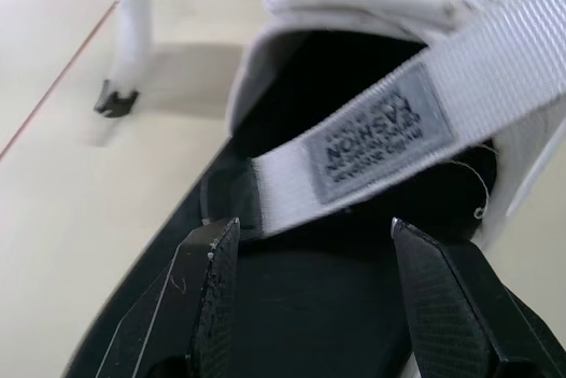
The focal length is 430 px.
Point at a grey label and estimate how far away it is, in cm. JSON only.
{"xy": [399, 124], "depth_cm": 9.8}
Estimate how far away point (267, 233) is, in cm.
11.0
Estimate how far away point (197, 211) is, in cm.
11.3
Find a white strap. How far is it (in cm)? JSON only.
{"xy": [548, 45], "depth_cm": 8.0}
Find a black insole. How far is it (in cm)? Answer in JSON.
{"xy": [294, 275], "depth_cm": 10.0}
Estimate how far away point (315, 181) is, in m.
0.119
